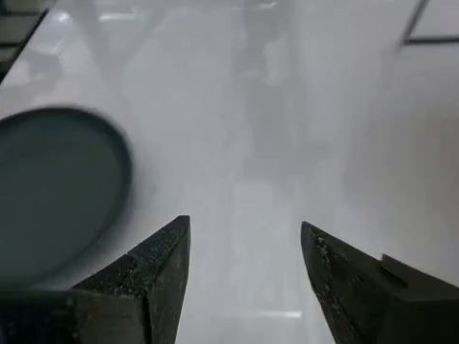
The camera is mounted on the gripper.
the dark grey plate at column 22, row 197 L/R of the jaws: left
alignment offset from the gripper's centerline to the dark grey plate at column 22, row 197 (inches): left: 7, down: 3
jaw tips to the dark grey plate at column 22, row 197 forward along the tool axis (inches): 7
